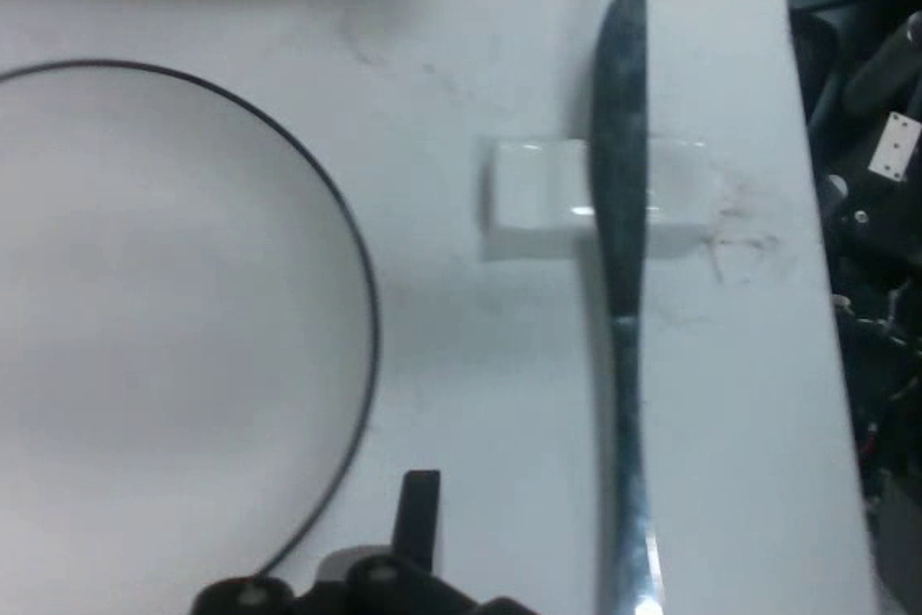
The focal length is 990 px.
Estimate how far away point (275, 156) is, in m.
0.321
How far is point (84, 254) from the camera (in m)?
0.318
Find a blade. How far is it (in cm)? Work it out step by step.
Position in the image: (622, 76)
Opposite edges: (590, 143), (646, 143)
Span in the image = 646 − 590 = 56 px
Physical span ≈ 1.8 cm
Distance = focal length × physical span ÷ span in the image = 990 × 1.8 ÷ 56 = 31.8 cm
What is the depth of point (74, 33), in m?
0.337
